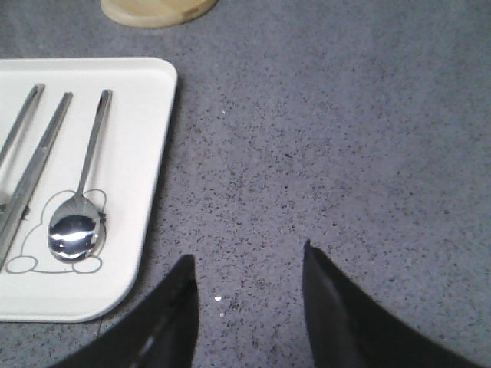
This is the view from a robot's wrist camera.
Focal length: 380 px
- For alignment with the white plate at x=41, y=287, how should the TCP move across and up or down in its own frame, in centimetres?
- Left by 13.8 centimetres, down by 8.9 centimetres
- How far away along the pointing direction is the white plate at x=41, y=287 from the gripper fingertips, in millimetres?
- 113 millimetres
